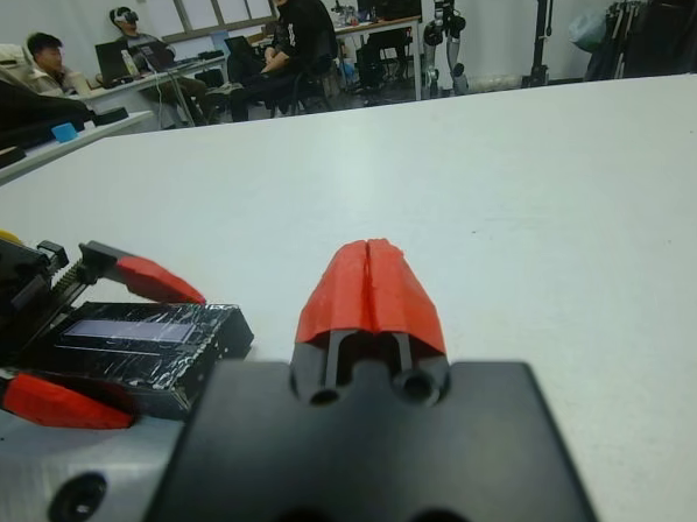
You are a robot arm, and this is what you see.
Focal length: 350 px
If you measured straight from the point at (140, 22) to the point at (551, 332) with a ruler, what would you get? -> Close to 145 inches.
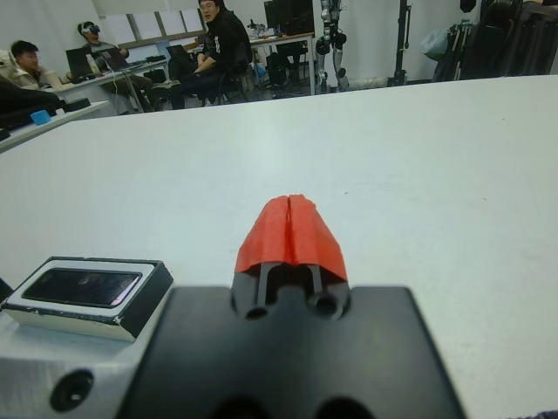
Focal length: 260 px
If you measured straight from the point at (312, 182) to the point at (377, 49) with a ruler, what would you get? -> Close to 112 inches.
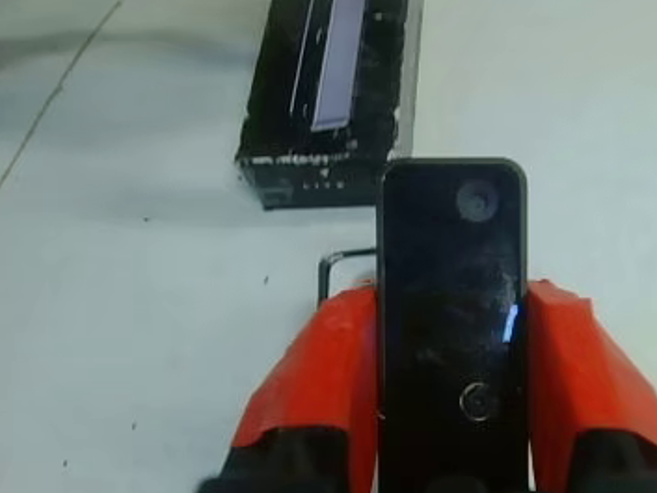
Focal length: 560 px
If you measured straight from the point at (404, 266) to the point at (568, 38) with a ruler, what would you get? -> Close to 6 inches.
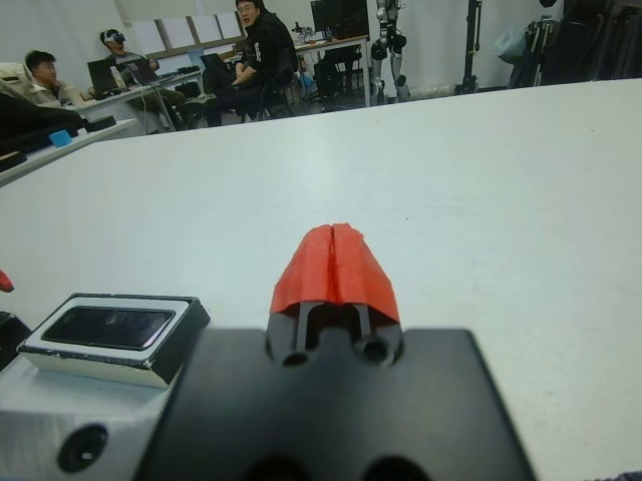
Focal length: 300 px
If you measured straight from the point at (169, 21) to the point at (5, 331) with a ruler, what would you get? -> Close to 148 inches.
